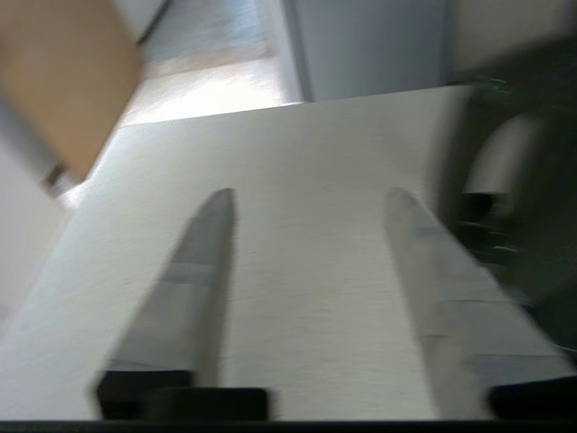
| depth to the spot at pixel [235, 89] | 2.65m |
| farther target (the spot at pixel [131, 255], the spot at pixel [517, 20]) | the spot at pixel [517, 20] |
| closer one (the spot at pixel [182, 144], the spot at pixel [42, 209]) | the spot at pixel [182, 144] |
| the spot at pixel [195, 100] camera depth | 2.69m |
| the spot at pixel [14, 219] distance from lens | 1.71m |
